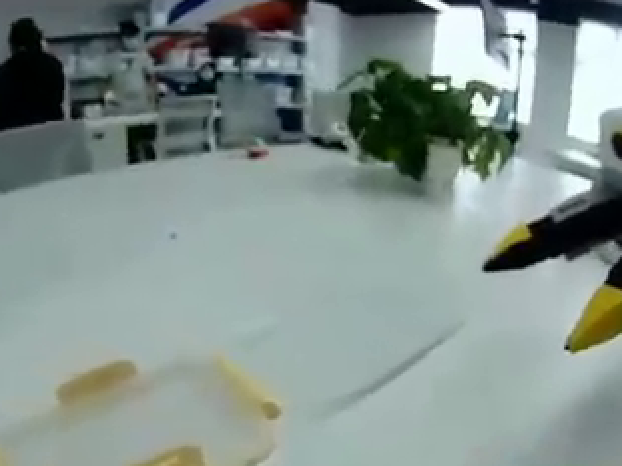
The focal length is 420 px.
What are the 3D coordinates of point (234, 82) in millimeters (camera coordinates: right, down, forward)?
(-492, -1030, 2704)

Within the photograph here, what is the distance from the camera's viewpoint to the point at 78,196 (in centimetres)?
80.6

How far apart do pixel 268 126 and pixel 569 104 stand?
13.880ft

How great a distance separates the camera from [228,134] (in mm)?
2524

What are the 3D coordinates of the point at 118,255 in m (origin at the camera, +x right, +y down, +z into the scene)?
(-0.249, 0.023, 0.512)

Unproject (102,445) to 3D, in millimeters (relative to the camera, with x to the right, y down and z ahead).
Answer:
(-135, 132, 223)

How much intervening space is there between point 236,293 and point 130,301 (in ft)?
0.365

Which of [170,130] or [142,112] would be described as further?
[142,112]

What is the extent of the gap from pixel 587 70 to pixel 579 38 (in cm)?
45.1

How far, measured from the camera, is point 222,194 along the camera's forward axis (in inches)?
31.90

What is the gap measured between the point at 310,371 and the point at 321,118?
130.8 centimetres

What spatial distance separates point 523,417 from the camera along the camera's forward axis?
27.6 cm

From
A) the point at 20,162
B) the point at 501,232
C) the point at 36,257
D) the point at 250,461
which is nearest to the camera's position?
the point at 250,461

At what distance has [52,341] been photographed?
12.85 inches

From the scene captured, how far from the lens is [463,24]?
17.116 feet

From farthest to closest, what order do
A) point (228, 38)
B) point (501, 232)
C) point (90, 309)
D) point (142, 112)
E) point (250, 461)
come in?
point (228, 38) > point (142, 112) > point (501, 232) > point (90, 309) > point (250, 461)

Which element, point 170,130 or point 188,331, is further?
point 170,130

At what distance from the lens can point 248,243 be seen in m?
0.564

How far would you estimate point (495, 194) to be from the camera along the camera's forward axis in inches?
39.53

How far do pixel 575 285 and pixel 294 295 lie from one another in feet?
1.345

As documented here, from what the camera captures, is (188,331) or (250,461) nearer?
(250,461)

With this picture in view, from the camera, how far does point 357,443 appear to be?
0.250m

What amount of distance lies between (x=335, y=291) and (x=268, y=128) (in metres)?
2.409
